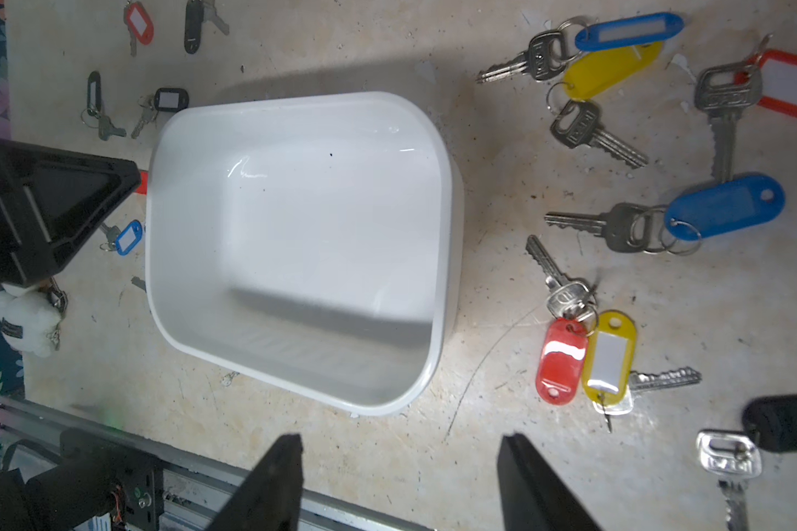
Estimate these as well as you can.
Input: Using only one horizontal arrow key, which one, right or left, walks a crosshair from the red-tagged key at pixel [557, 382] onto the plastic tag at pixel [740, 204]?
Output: right
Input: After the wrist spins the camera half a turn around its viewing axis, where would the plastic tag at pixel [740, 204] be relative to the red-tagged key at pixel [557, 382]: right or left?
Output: left
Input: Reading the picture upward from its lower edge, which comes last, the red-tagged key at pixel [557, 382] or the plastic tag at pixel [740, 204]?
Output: the plastic tag
